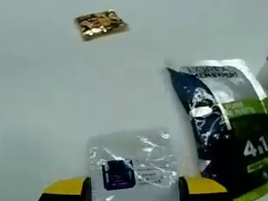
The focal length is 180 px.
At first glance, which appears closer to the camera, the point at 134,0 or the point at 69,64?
the point at 69,64

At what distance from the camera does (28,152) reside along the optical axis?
0.130 meters

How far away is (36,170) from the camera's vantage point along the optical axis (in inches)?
4.83

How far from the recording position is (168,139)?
0.147m

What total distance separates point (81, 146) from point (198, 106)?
0.108 metres

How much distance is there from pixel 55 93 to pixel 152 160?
0.110 m

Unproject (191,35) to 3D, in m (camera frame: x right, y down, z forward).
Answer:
(0.082, -0.092, 0.240)

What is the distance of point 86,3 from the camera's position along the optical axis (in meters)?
0.284

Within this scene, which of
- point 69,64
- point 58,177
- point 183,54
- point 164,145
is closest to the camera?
point 58,177

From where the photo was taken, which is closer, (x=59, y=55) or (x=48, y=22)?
(x=59, y=55)

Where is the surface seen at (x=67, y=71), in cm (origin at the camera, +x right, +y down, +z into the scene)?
(-7.1, -3.1, 18.5)

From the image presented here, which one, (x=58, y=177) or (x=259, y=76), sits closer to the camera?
(x=58, y=177)

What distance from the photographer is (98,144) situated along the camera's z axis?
140mm

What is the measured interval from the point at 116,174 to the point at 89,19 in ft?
0.717

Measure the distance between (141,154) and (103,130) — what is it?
0.037 m

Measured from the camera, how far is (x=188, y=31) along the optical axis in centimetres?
24.5

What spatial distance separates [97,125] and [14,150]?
0.257 feet

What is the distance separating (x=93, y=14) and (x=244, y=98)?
0.786 ft

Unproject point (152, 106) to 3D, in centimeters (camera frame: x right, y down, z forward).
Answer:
(1.7, 0.5, 16.5)

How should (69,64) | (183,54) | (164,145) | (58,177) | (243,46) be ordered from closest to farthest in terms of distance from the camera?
(58,177) < (164,145) < (69,64) < (183,54) < (243,46)

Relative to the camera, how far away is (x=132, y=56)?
20.3 centimetres

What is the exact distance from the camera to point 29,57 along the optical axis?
7.72 inches

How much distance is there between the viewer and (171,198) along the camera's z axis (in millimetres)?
118
